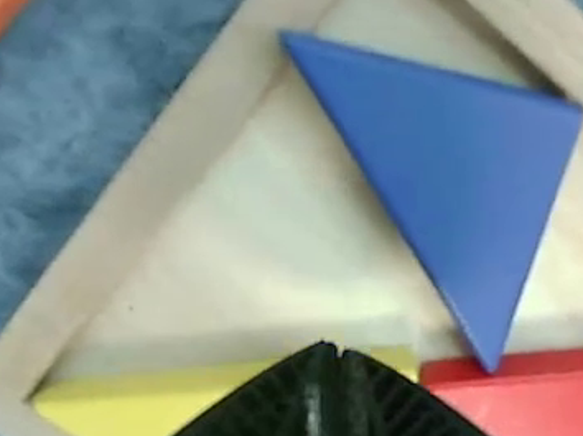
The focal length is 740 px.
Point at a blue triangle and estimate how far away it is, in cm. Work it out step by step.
Position in the image: (463, 153)
Edges: (384, 203), (556, 97)
Size in pixels = √((556 − 384)² + (203 − 97)²) = 202 px
True size ≈ 3.2 cm
Depth = focal length × true size ÷ size in pixels = 740 × 3.2 ÷ 202 = 11.7 cm
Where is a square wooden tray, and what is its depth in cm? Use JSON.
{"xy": [241, 239], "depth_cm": 13.0}
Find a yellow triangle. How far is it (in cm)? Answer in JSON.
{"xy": [124, 415], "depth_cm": 13.2}
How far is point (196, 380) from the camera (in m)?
0.133
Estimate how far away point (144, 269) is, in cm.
13.1
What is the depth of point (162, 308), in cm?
13.3
